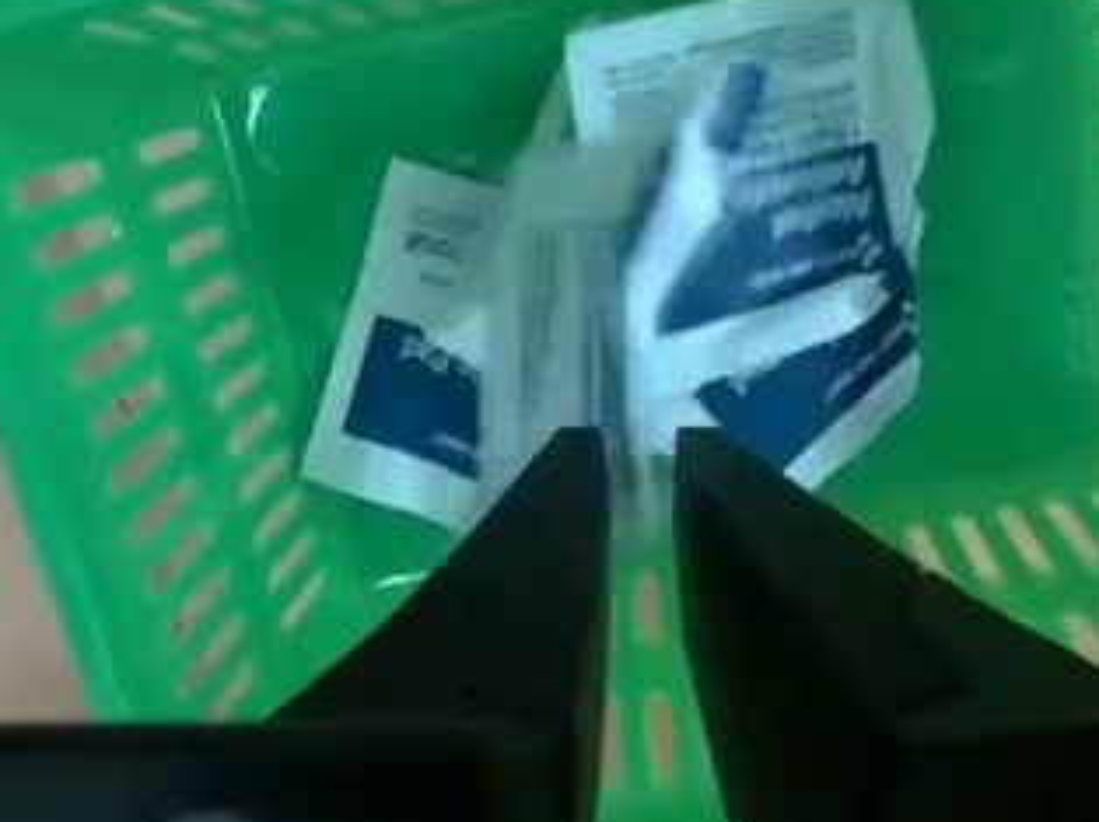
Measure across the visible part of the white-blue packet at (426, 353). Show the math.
Actual span ≈ 4.9 cm
Opposite edges: (382, 503), (476, 185)
Apparent span = √((476 − 382)² + (503 − 185)²) = 332 px
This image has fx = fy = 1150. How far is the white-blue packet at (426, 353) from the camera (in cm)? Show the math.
Depth = focal length × actual span / apparent span = 1150 × 4.9 / 332 = 17.0 cm
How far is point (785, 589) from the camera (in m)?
0.074
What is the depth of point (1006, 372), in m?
0.173
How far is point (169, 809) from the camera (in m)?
0.036
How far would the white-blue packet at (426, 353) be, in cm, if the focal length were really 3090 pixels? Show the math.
Depth = focal length × actual span / apparent span = 3090 × 4.9 / 332 = 45.6 cm
